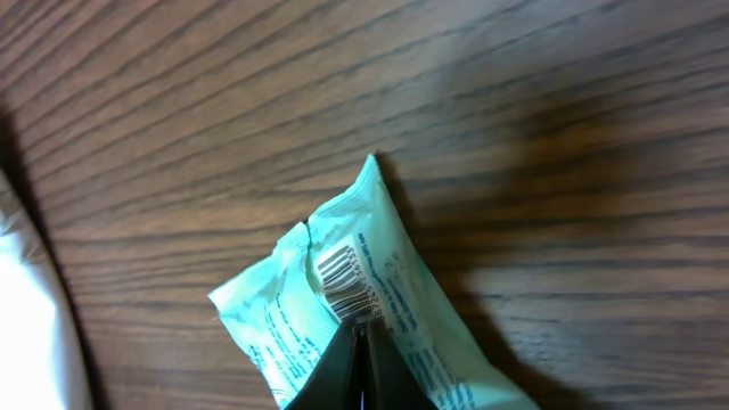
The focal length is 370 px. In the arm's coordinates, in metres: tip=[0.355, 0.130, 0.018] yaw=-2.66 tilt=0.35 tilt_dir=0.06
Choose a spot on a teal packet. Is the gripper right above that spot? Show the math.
Teal packet: pixel (343, 269)
Spot straight below the gripper: (386, 290)
Gap right in the image: about -0.009 m
Gap up in the image: about 0.014 m
Image right, in the arm's axes = (cos(yaw), sin(yaw)) = (cos(-2.66), sin(-2.66)) = (-0.886, -0.463)
Image up, in the arm's axes = (-sin(yaw), cos(yaw)) = (0.463, -0.886)
Move = gap right * image right + gap up * image up = -0.009 * (-0.886, -0.463) + 0.014 * (0.463, -0.886) = (0.014, -0.008) m
Target = tip + move = (0.355, 0.130) + (0.014, -0.008) = (0.369, 0.122) m
Length of the move = sqrt(0.014^2 + (-0.008)^2) = 0.016 m
Lined up (within 0.02 m)? 0.016 < 0.02, so yes
